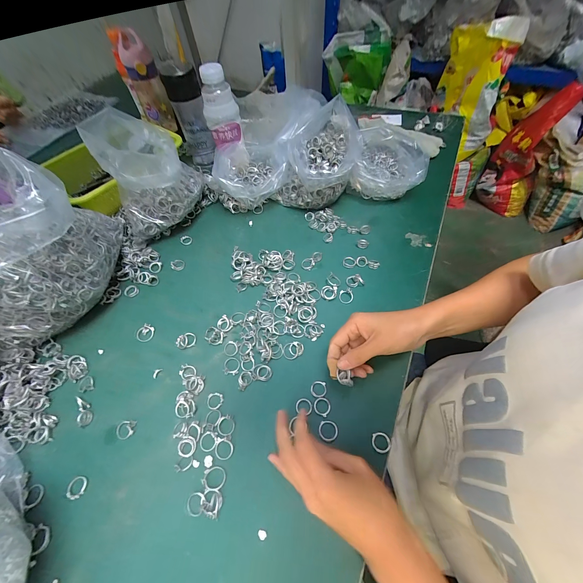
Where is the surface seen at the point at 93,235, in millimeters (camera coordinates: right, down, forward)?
(-293, -82, 385)

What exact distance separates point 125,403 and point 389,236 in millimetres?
484

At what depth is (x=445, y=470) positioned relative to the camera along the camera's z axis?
0.735 feet

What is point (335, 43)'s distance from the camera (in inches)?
56.20

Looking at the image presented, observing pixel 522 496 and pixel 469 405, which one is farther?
pixel 469 405

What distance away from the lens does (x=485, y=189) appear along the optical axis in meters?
1.484

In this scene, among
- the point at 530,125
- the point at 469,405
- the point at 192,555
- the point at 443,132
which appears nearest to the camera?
the point at 469,405

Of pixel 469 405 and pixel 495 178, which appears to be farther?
pixel 495 178

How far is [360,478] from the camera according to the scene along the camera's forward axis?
22.6 cm

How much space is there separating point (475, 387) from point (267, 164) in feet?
1.693

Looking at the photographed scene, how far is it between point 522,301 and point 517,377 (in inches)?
7.12

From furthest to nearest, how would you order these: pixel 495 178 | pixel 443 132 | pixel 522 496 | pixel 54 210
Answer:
pixel 495 178 → pixel 443 132 → pixel 54 210 → pixel 522 496

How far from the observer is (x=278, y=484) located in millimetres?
288

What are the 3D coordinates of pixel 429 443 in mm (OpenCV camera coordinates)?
(142, 158, 269)

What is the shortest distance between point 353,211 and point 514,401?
1.336ft

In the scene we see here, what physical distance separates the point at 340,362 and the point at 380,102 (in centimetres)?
160.9

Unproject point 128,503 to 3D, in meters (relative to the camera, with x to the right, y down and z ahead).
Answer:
(-0.178, 0.232, 0.283)

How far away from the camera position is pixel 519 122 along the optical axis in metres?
1.329

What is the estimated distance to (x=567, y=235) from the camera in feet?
4.576

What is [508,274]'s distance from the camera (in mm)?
321

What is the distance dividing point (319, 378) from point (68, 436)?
32.0 centimetres

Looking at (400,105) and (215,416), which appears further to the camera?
(400,105)

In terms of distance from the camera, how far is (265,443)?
12.22 inches
